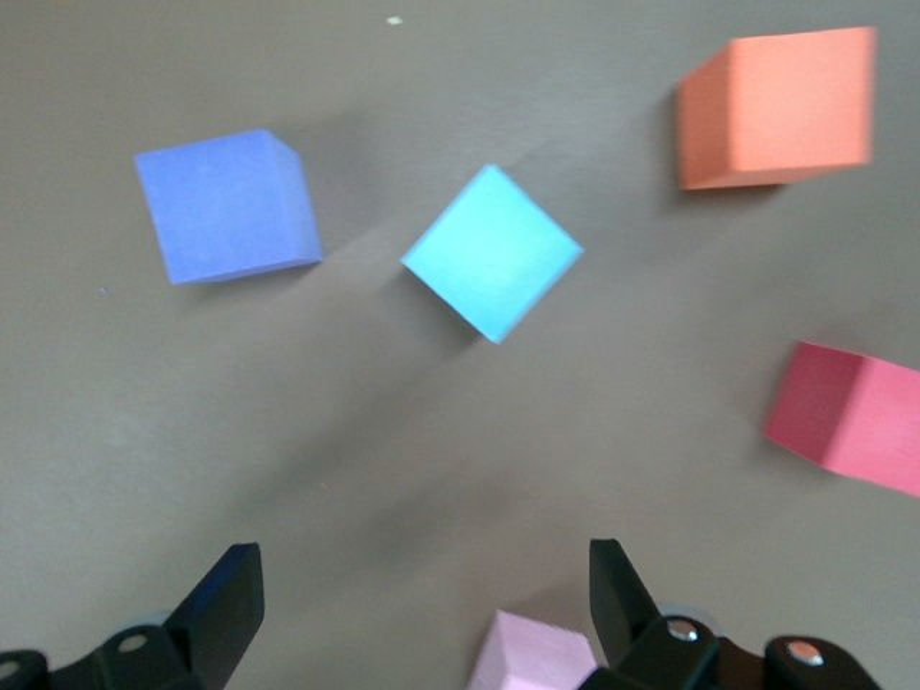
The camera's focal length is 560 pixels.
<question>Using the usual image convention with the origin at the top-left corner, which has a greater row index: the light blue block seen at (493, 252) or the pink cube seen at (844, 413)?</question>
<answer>the pink cube</answer>
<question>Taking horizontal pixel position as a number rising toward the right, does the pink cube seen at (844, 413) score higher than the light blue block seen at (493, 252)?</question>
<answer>yes</answer>
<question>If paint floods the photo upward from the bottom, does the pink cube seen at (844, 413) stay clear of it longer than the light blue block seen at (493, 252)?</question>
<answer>no</answer>
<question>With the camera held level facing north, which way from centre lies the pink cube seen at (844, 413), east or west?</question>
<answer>east</answer>
